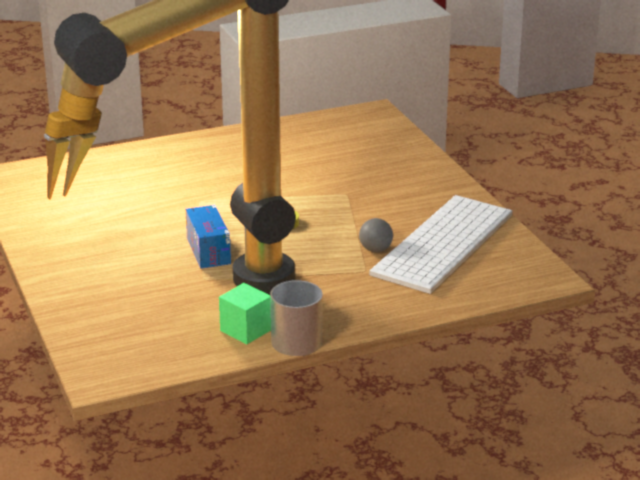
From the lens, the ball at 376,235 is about 2.85 m away.
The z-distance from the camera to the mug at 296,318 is 2.54 m.
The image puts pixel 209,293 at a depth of 2.76 m.
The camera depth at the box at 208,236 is 2.80 m.
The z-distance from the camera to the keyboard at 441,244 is 2.88 m.
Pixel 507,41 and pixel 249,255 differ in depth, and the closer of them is pixel 249,255.
